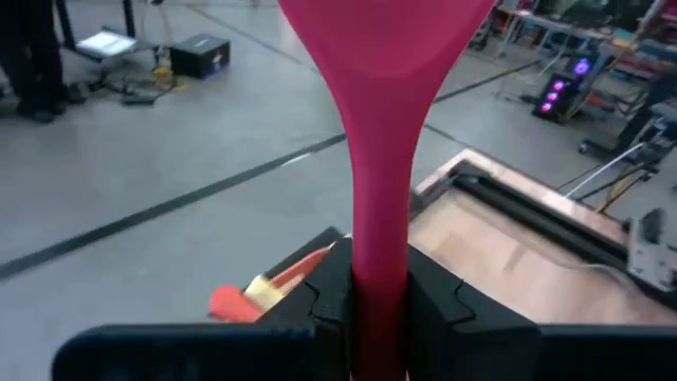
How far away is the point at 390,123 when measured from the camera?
68 millimetres

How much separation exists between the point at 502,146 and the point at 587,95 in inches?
61.78

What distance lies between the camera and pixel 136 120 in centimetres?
213.4

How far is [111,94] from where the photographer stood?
2.31 meters

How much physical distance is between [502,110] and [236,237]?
125.79 inches

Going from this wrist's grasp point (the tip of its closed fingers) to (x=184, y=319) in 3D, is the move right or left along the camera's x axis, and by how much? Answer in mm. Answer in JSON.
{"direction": "left", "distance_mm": 570}

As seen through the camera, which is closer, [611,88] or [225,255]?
[225,255]

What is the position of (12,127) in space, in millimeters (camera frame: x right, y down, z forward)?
(-1781, -359, 1835)

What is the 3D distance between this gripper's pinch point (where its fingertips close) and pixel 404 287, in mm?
28

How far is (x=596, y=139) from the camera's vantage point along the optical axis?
345.1 cm

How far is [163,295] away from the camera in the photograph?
4.154 ft

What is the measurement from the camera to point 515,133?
125.31 inches

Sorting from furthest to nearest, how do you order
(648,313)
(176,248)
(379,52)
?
1. (176,248)
2. (648,313)
3. (379,52)

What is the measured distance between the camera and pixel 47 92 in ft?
6.32

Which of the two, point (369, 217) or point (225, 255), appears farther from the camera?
point (225, 255)

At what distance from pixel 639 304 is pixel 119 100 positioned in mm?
2747

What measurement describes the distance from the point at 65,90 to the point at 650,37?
15.845ft

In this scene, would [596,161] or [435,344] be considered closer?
[435,344]

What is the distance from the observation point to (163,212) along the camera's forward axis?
158.8 centimetres

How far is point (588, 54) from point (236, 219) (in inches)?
159.69

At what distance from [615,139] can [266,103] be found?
3523 mm

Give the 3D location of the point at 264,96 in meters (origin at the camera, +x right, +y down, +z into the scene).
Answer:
(-0.615, -0.780, 2.750)

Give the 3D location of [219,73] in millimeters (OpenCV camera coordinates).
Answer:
(-1047, -1033, 2928)

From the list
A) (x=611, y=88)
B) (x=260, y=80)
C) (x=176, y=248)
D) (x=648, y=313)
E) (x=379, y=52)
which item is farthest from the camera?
(x=611, y=88)

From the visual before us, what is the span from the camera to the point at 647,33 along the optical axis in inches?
128.52

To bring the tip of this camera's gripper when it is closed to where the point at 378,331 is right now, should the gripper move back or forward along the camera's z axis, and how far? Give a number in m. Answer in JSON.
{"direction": "back", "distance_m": 0.030}

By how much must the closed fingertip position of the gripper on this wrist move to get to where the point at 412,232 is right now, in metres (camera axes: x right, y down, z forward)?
(0.091, 0.036, 0.382)
